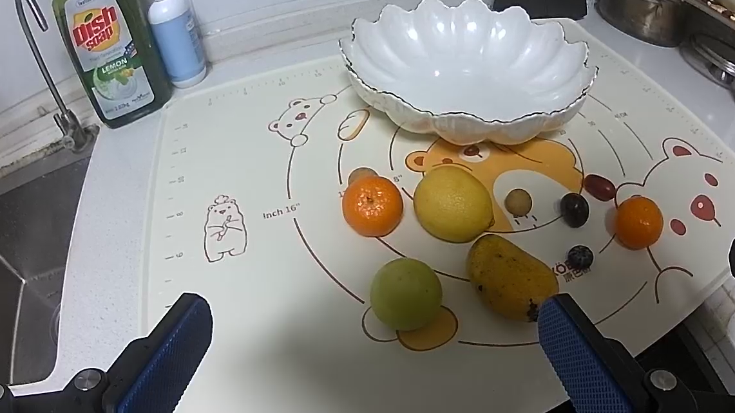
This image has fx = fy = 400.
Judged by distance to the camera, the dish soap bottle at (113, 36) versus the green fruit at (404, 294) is farther.
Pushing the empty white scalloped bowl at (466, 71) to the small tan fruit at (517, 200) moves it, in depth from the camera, closer
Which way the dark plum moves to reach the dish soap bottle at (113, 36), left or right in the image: left.
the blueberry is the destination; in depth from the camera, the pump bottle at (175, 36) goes closer
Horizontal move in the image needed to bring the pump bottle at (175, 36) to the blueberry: right.
